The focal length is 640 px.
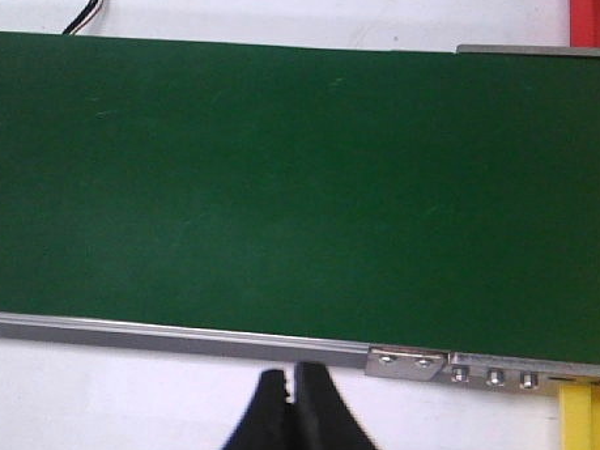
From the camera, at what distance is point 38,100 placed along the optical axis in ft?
1.086

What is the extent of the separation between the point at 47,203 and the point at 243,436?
0.253m

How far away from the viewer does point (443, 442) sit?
325 millimetres

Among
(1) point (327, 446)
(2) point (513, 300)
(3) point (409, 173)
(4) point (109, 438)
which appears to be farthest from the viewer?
(4) point (109, 438)

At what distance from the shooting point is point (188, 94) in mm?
327

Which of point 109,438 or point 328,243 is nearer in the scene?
point 328,243

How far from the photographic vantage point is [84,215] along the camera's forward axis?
307 mm

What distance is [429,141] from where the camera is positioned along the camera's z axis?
0.311m

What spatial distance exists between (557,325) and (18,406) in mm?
274

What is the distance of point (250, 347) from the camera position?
28.9 cm

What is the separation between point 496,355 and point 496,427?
74 millimetres

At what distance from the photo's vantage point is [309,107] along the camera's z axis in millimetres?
321

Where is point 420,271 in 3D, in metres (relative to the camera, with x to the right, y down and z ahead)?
(0.054, 0.021, 0.288)

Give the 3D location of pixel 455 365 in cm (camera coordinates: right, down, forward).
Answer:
(6.6, 6.0, 27.4)

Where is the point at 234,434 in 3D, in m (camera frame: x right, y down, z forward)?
(-0.009, 0.029, 0.088)

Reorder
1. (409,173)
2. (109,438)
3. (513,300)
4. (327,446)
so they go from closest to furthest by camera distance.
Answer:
1. (327,446)
2. (513,300)
3. (409,173)
4. (109,438)

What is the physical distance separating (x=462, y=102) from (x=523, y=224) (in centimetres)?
6.7

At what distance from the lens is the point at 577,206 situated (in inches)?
11.63

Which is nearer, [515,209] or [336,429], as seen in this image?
[336,429]

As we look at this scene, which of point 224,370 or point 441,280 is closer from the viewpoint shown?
point 441,280

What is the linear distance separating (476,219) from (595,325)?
66 mm

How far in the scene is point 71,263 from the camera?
298mm

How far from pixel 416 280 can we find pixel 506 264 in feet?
0.132
